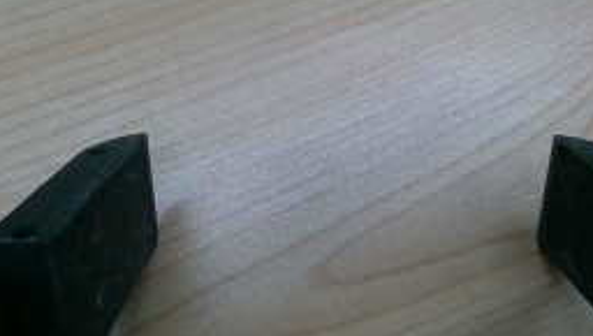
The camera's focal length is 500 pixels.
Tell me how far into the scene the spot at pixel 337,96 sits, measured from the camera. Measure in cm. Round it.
12 cm
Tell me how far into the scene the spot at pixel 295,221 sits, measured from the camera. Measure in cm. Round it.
11 cm
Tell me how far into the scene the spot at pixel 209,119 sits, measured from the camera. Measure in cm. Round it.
12 cm
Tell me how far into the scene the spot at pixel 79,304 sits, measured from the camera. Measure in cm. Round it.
7 cm
